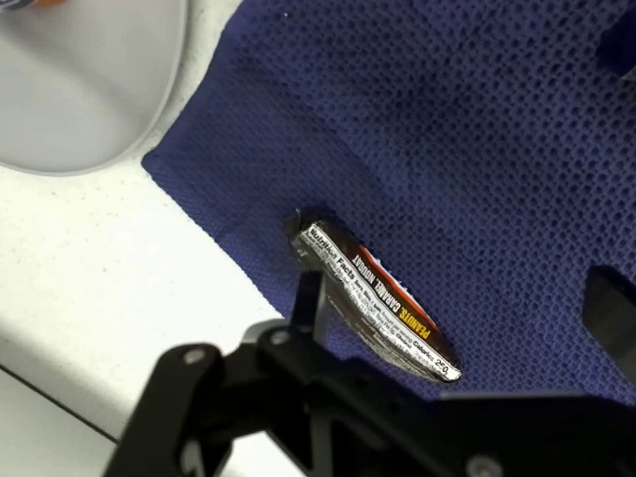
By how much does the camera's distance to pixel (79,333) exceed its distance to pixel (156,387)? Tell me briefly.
12.6 inches farther.
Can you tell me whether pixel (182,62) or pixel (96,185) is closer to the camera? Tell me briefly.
Pixel (182,62) sits closer.
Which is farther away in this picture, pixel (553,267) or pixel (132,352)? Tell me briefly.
Pixel (132,352) is the farther one.
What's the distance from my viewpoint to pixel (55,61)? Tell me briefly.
About 10.8 inches from the camera.
